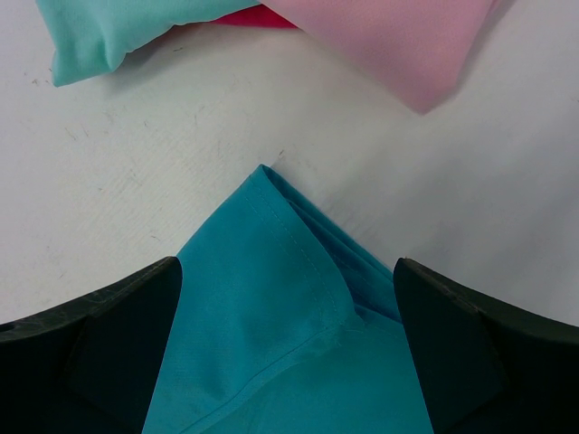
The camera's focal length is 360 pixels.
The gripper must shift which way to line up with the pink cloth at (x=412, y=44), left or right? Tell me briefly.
The answer is right.
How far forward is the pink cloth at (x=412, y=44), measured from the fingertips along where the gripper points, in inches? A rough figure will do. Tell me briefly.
Around 3 inches to go.
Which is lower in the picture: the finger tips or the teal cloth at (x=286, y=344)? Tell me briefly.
The teal cloth at (x=286, y=344) is lower in the picture.
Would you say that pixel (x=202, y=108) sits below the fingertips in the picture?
No.
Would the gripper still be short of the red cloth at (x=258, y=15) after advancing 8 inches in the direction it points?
no
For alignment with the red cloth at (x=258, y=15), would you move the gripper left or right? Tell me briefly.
Left.
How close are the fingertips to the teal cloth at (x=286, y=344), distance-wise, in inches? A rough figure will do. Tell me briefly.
That's about 3 inches.
